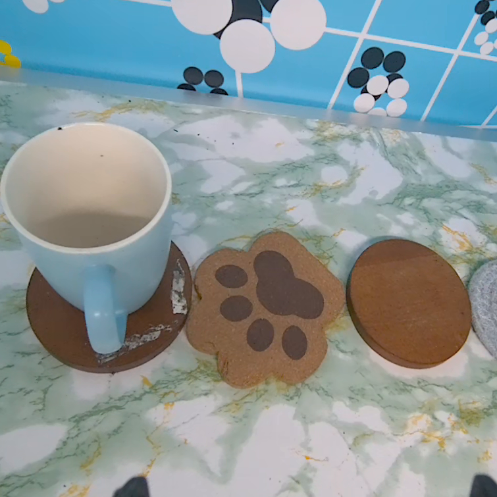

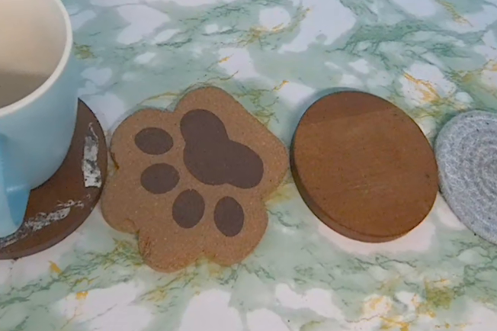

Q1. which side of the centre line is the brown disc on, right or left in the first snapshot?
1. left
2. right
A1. 2.

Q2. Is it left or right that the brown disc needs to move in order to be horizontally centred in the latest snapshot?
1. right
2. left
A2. 2.

